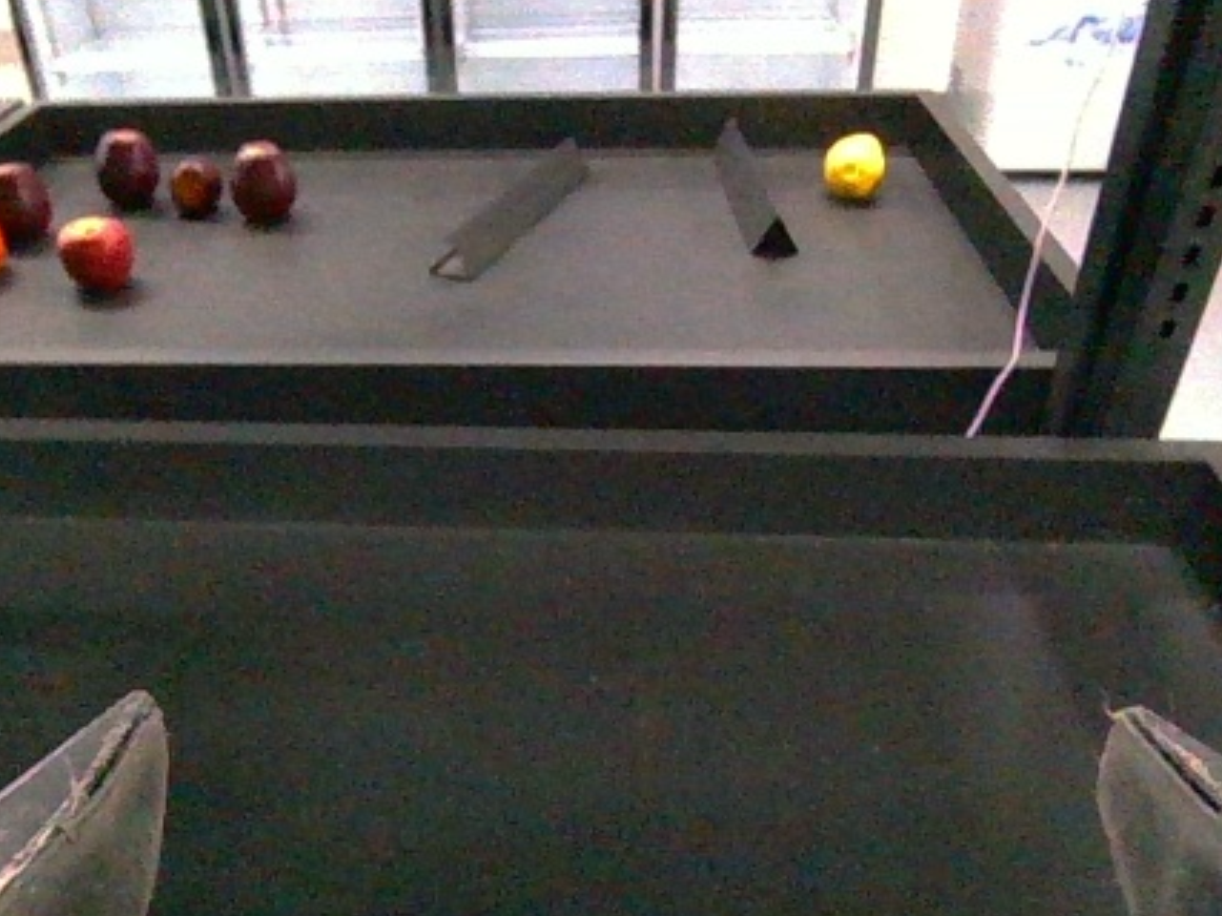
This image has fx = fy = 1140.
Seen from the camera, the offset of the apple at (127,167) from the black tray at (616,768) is 0.54 m left, 0.54 m up and 0.76 m forward.
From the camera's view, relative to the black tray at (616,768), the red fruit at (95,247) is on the left.
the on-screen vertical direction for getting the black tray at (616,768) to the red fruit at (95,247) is up
